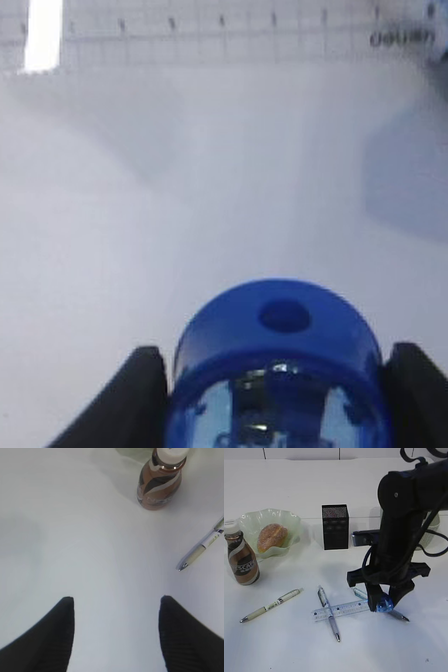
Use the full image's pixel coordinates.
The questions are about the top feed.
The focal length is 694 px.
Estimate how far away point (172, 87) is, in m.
0.155
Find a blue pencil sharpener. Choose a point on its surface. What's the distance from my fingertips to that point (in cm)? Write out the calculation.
Where the fingertips would meet: at (270, 364), depth ~ 12.1 cm
Blue pencil sharpener: at (278, 417), depth ~ 10.5 cm
Ahead = object depth - fingertip depth = 10.5 - 12.1 = -1.6 cm
Right of the fingertips ~ 0.1 cm
Down from the fingertips ~ 0.5 cm
Total distance = sqrt(ahead**2 + right**2 + down**2) = sqrt((-1.6)**2 + 0.1**2 + 0.5**2) = 1.7 cm
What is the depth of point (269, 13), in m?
0.142
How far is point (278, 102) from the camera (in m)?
0.155
